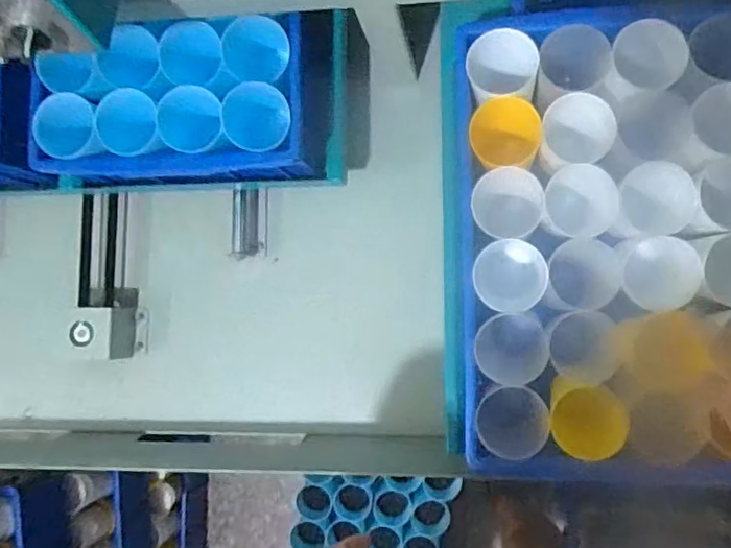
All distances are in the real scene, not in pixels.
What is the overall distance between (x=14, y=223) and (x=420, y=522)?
0.766 metres

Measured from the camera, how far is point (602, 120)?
53.0 centimetres

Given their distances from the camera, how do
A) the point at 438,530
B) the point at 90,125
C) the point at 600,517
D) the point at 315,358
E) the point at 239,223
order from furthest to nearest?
the point at 438,530, the point at 600,517, the point at 315,358, the point at 239,223, the point at 90,125

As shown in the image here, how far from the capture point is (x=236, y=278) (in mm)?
810

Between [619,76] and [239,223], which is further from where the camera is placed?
[239,223]

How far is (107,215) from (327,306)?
29.8cm

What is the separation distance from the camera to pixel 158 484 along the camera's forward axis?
1157mm

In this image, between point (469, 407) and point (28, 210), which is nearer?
point (469, 407)

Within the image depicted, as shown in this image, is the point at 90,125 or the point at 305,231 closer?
the point at 90,125

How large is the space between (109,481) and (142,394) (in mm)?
382

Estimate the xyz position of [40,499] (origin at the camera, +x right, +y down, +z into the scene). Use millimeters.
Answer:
(-484, 337, 953)

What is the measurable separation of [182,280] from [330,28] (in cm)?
35.9

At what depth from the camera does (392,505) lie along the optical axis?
104.8 cm

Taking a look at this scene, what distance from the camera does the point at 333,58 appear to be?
0.679m

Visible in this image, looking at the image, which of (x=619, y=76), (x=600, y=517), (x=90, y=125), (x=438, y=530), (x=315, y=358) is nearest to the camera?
(x=619, y=76)

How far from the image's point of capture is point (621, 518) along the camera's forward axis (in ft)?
2.954

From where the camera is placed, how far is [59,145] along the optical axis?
646mm

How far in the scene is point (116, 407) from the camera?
2.464ft

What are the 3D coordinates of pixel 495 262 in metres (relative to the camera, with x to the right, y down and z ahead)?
(0.136, -0.012, 0.627)

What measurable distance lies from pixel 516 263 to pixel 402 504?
60.2cm

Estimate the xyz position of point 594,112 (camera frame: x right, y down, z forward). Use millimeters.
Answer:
(205, -145, 528)

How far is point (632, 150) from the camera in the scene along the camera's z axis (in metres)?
0.566

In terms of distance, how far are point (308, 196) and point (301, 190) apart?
1.3 cm
